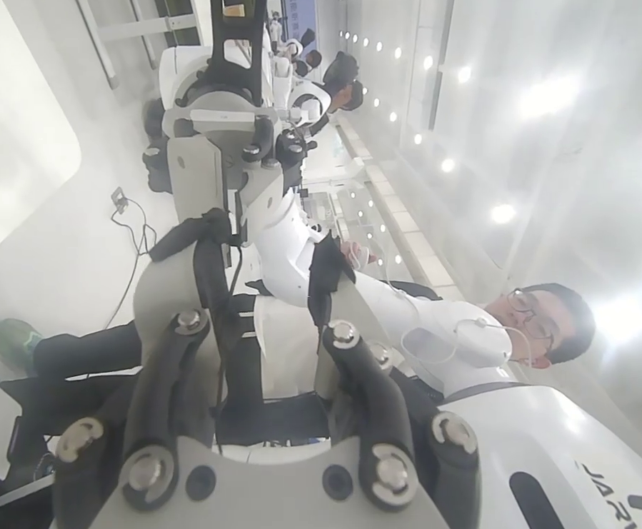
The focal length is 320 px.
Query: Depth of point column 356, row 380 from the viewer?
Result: Somewhere near 8.1 centimetres.
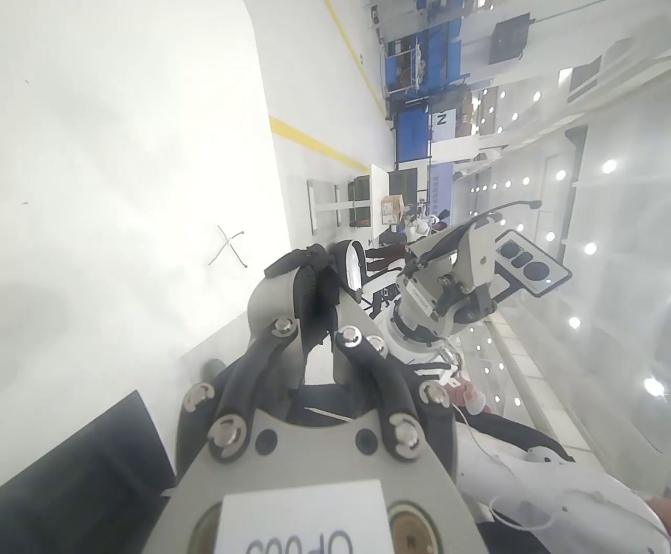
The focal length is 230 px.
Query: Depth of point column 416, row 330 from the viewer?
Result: Somewhere near 24.7 centimetres.
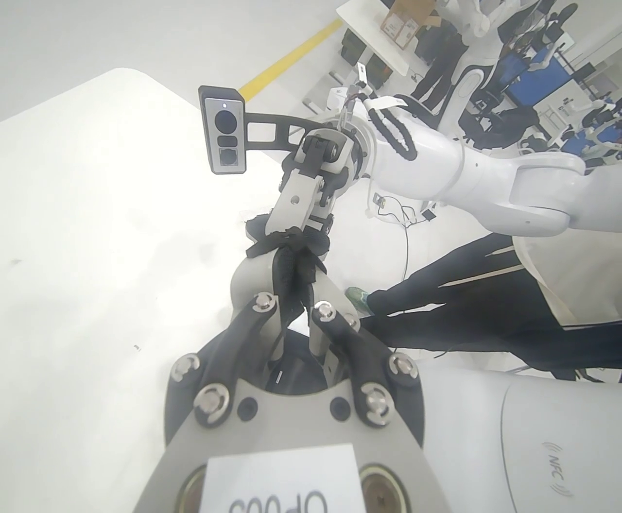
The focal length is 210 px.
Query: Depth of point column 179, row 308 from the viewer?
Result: Somewhere near 37.8 centimetres.
